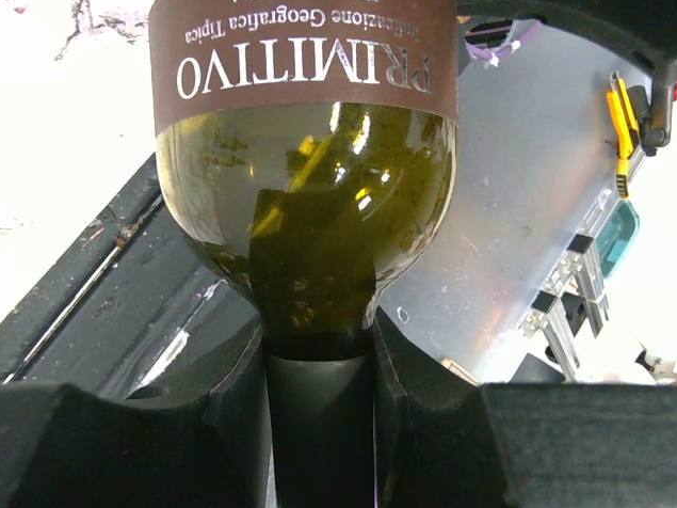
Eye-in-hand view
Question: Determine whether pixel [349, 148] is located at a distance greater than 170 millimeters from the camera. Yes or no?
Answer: no

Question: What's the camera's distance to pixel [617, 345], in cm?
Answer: 80.1 centimeters

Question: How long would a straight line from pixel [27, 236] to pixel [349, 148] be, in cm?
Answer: 21.2 centimeters

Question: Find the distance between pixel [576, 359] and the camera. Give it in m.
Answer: 0.744 meters

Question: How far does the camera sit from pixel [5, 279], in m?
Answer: 0.216 meters

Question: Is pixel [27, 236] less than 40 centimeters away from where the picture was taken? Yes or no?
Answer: yes

